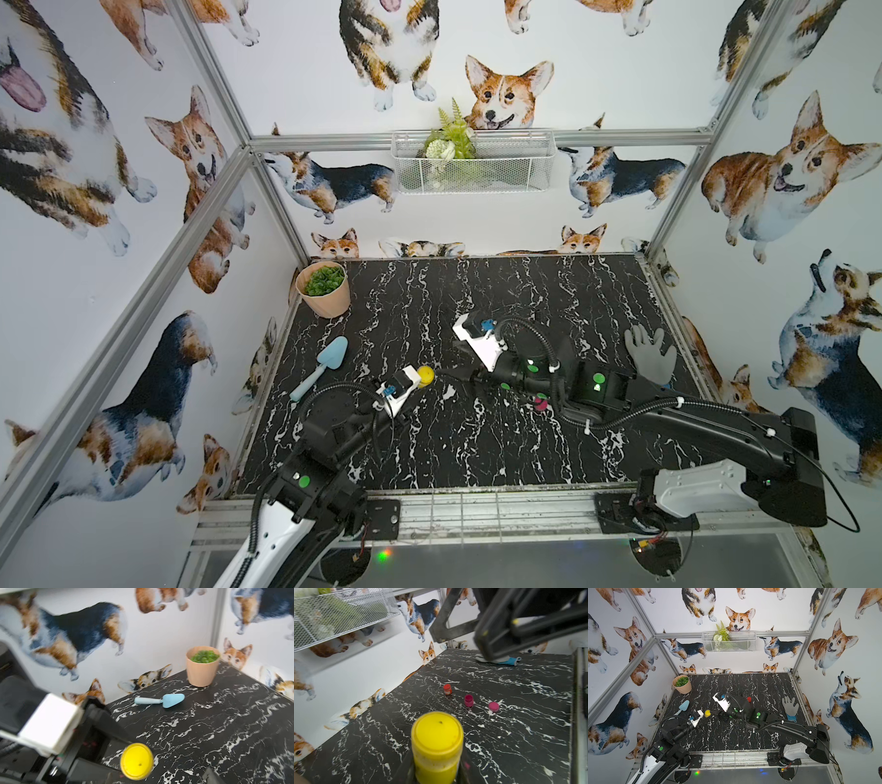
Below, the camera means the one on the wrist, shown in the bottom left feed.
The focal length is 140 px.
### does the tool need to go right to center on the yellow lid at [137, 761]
No.

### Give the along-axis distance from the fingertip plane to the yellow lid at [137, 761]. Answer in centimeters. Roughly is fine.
3 centimeters.

